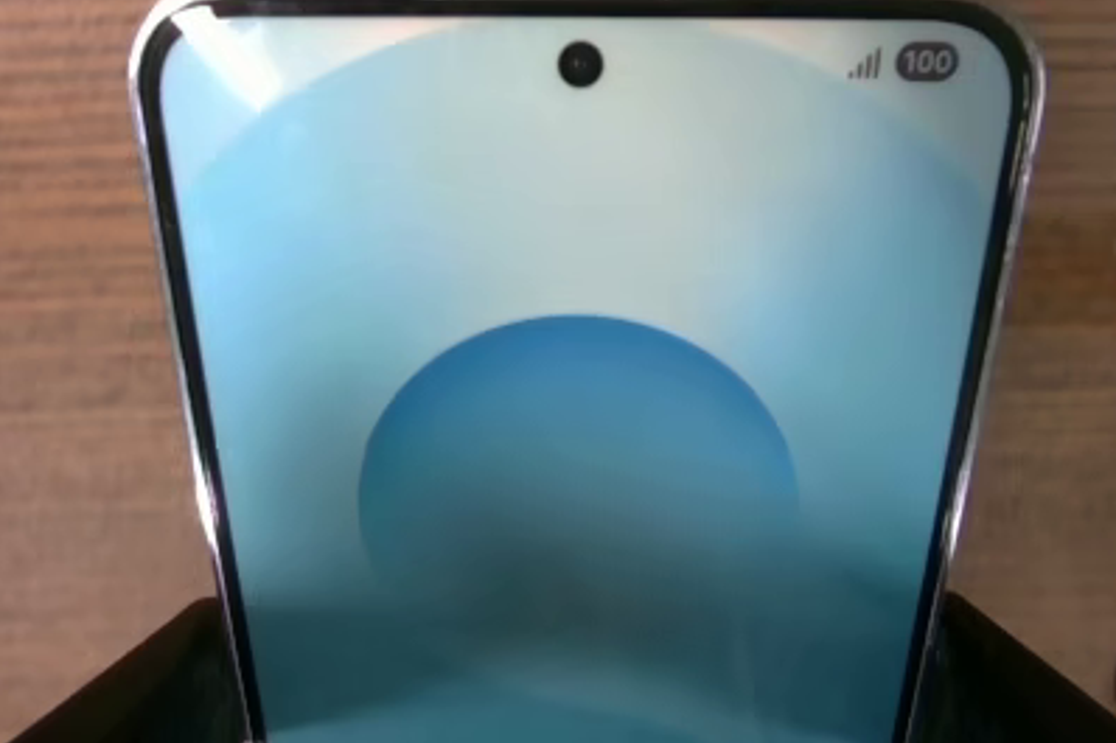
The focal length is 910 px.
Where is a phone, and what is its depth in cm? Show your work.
Location: (590, 228)
Opposite edges: (186, 406), (977, 406)
Size in the image = 977 − 186 = 791 px
True size ≈ 7.0 cm
Depth = focal length × true size ÷ size in the image = 910 × 7.0 ÷ 791 = 8.1 cm
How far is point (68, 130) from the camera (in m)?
0.115
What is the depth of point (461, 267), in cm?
7.5
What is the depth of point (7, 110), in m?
0.114
